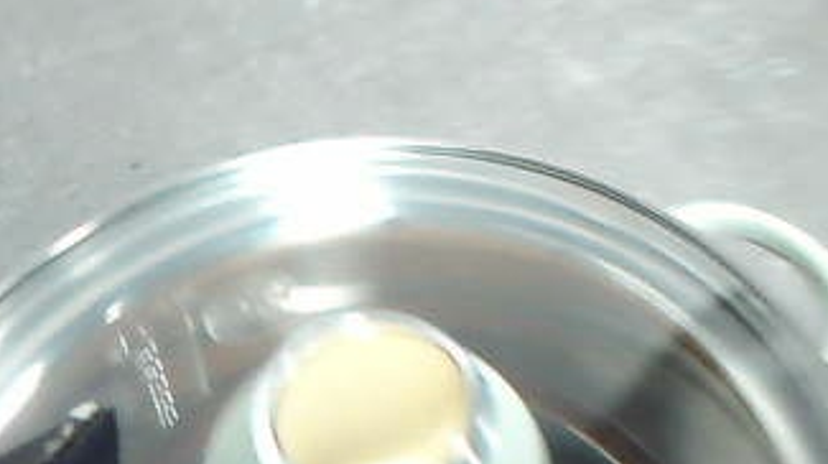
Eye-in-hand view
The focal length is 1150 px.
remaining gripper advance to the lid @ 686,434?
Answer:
17.2 centimetres
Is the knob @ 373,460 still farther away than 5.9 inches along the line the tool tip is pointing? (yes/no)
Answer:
no
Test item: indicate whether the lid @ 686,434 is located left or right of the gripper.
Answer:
right
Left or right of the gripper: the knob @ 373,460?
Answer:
left
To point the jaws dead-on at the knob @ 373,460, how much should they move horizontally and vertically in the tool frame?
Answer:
2.3 centimetres to the left; 4.7 centimetres down
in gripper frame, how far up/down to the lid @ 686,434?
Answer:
10.5 centimetres down
